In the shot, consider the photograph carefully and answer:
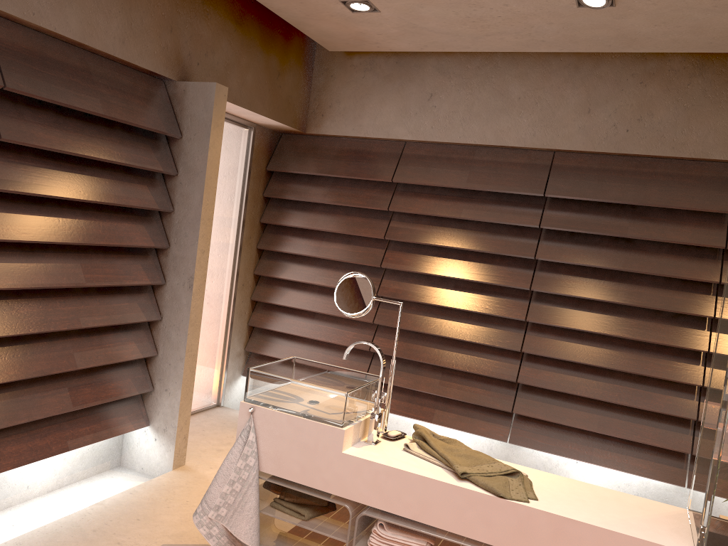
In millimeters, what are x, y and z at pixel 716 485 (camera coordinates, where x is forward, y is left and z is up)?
(1678, -939, -565)

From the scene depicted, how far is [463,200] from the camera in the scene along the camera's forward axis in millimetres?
4014

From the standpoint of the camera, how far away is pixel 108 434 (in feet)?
10.1

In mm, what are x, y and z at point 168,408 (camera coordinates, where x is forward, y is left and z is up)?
(3285, 1017, -706)

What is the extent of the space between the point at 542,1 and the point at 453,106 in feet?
3.99

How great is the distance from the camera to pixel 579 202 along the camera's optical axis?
3765mm

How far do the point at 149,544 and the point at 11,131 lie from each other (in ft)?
5.59

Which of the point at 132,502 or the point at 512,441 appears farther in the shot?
the point at 512,441

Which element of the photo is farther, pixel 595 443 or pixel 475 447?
pixel 475 447

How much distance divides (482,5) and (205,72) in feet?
4.94

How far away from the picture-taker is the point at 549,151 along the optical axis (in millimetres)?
3891

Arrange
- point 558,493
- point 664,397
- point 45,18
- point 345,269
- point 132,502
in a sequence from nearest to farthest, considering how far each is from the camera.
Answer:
point 558,493 → point 45,18 → point 132,502 → point 664,397 → point 345,269

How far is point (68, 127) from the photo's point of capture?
2.68m

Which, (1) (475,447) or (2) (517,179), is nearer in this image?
(2) (517,179)

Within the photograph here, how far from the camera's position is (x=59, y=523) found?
260 cm

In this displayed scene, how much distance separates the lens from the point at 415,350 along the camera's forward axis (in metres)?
4.12

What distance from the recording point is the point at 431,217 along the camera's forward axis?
414 centimetres

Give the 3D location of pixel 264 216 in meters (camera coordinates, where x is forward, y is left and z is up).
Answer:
(4.57, 0.72, 0.41)

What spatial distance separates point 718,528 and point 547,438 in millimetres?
2141

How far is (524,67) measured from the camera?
3.87 m

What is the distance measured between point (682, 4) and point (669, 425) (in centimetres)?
220

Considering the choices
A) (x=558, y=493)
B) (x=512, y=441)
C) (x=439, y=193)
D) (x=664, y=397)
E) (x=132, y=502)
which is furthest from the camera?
(x=439, y=193)

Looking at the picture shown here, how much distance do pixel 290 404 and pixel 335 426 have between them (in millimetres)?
186
